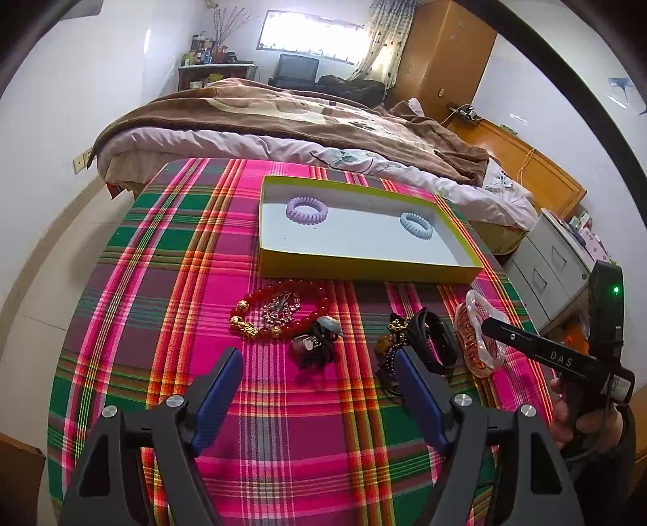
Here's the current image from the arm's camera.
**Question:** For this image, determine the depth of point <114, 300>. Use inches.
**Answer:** The camera is 6.6 in from point <114, 300>.

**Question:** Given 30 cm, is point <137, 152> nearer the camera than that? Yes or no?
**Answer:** No.

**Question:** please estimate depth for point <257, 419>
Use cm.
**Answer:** About 14.6 cm.

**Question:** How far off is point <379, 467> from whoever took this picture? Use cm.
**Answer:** 13.8 cm.

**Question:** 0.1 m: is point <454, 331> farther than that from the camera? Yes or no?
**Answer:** Yes.

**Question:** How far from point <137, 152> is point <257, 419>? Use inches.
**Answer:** roughly 30.3 in

